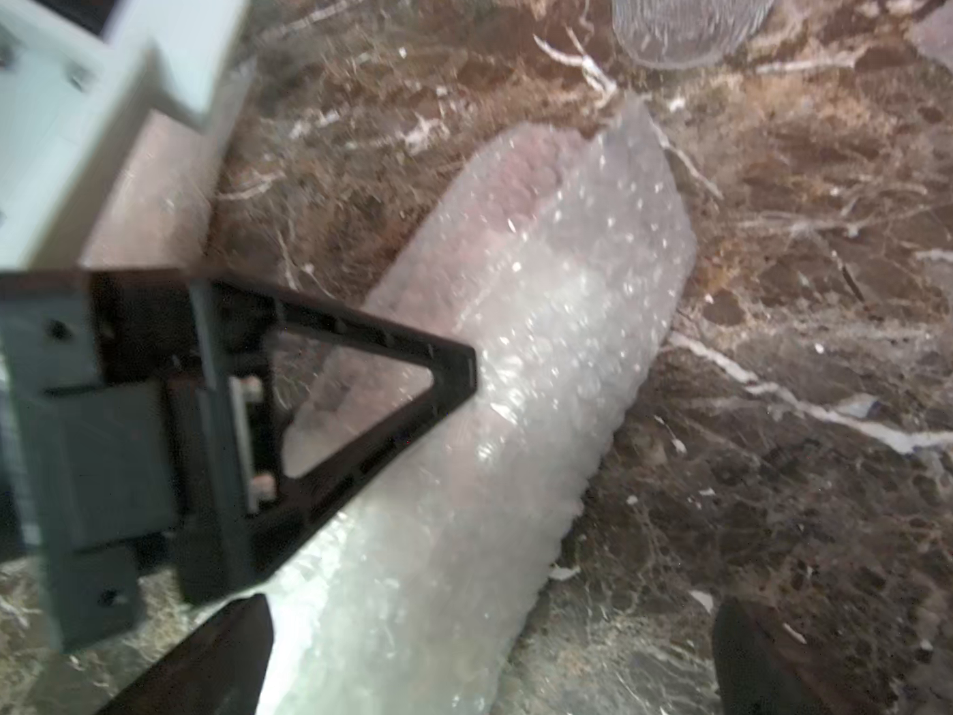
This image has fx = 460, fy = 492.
Question: What's the left-right separation from the fingertips to the roll at x=478, y=435 (cm)?
Answer: left 0.4 cm

Question: vertical offset of the roll at x=478, y=435 from the tool axis in the end effector's frame (cm)?
Answer: up 0.7 cm

Question: Along the viewing direction, how far away is the roll at x=478, y=435?
[1] 13.8 cm
[2] 25.8 cm
Answer: [1]

